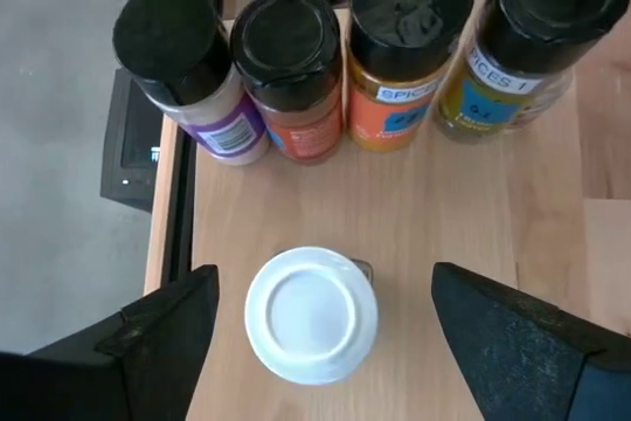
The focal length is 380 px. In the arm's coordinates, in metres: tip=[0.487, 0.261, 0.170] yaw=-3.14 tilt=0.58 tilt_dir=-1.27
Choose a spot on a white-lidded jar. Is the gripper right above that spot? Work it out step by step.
White-lidded jar: at (310, 305)
Where the gripper would land: (334, 281)
Gap right in the image ≈ -0.008 m
Gap up in the image ≈ -0.008 m
Image right, in the arm's axes = (cos(yaw), sin(yaw)) = (cos(-3.14), sin(-3.14)) = (-1.000, -0.002)
Image up, in the arm's axes = (-sin(yaw), cos(yaw)) = (0.002, -1.000)
Move = gap right · image right + gap up · image up = -0.008 · (-1.000, -0.002) + (-0.008) · (0.002, -1.000) = (0.008, 0.008) m
Target = tip + move = (0.487, 0.261) + (0.008, 0.008) = (0.495, 0.269) m
Length of the move = √(0.008² + 0.008²) = 0.011 m
Lined up (within 0.02 m)? 0.011 < 0.02, so yes
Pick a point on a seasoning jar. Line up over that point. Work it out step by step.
Seasoning jar: at (170, 41)
Where the gripper would land: (334, 281)
Gap right in the image ≈ -0.060 m
Gap up in the image ≈ 0.091 m
Image right, in the arm's axes = (cos(yaw), sin(yaw)) = (cos(-3.14), sin(-3.14)) = (-1.000, -0.002)
Image up, in the arm's axes = (-sin(yaw), cos(yaw)) = (0.002, -1.000)
Move = gap right · image right + gap up · image up = -0.060 · (-1.000, -0.002) + 0.091 · (0.002, -1.000) = (0.060, -0.091) m
Target = tip + move = (0.487, 0.261) + (0.060, -0.091) = (0.547, 0.170) m
Length of the move = √(0.060² + (-0.091)²) = 0.109 m
Lined up to begin with (within 0.02 m)? 0.109 ≥ 0.02, so no
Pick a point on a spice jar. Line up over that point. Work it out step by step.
Spice jar: at (403, 35)
Where the gripper would land: (334, 281)
Gap right in the image ≈ 0.027 m
Gap up in the image ≈ 0.084 m
Image right, in the arm's axes = (cos(yaw), sin(yaw)) = (cos(-3.14), sin(-3.14)) = (-1.000, -0.002)
Image up, in the arm's axes = (-sin(yaw), cos(yaw)) = (0.002, -1.000)
Move = gap right · image right + gap up · image up = 0.027 · (-1.000, -0.002) + 0.084 · (0.002, -1.000) = (-0.027, -0.084) m
Target = tip + move = (0.487, 0.261) + (-0.027, -0.084) = (0.460, 0.177) m
Length of the move = √((-0.027)² + (-0.084)²) = 0.088 m
Lined up to begin with (within 0.02 m)? 0.088 ≥ 0.02, so no
